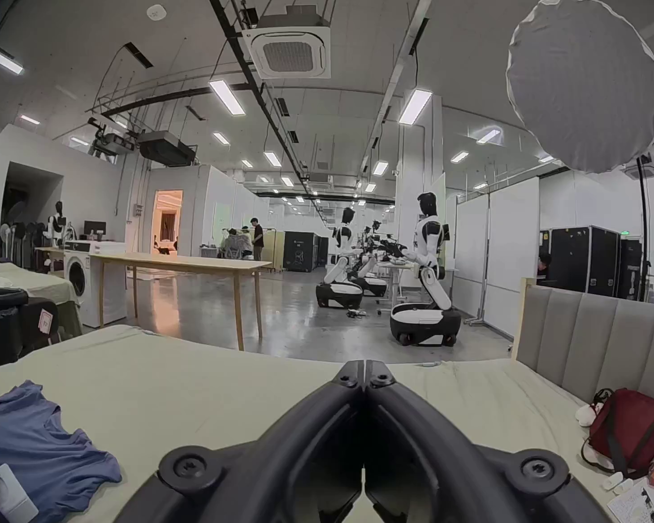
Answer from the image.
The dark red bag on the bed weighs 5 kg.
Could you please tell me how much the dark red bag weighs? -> 5 kg.
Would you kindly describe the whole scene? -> This is a large indoor workspace with a shiny grey floor, hanging ceiling lights and white partitions. A bed with a pale sheet fills the foreground, with a black gripper reaching over it and some clothing and a bag at its sides. Further back there are black and white wheeled robots, a table, dark cases and a few people.
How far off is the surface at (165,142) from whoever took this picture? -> 17.0ft
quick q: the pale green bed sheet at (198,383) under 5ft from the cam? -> yep
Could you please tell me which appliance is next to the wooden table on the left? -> A white front-loading washing machine.
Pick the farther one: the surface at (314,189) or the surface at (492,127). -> the surface at (314,189)
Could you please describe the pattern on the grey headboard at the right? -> It is divided into upright padded panels by vertical seams.
